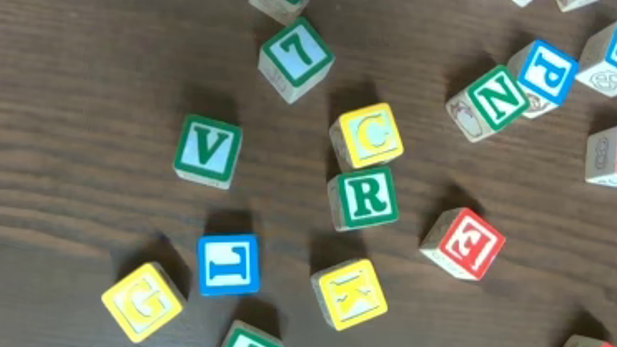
What is the depth value of the point at column 404, row 178 in cm? No need to be exact. Spell it out. Thirty-three centimetres
Need depth of the point at column 321, row 113 from the camera. Answer in cm. No need to be exact. Spell it out. Thirty-three centimetres
what depth is the point at column 439, row 322 at
Answer in cm. No need to be exact. Spell it out. Thirty-two centimetres
From where this photo was taken, how far away is the point at column 468, row 148 in cm? No need to be exact. Spell it out. Thirty-three centimetres
